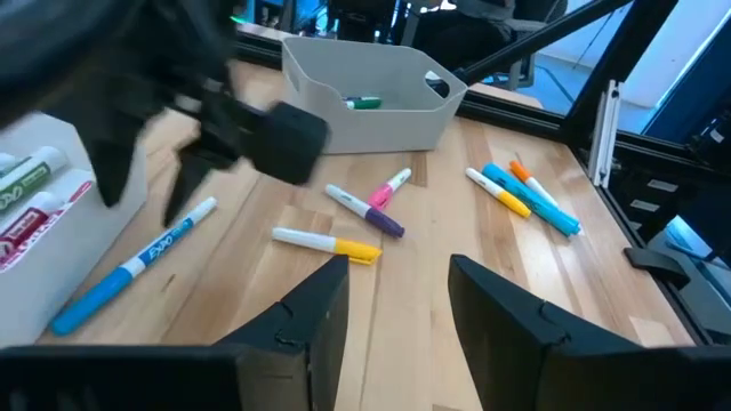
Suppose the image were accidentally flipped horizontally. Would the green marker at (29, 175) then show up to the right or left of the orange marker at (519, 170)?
Right
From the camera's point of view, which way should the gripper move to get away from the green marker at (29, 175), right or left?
Right
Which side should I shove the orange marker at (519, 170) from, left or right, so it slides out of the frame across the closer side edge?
Left
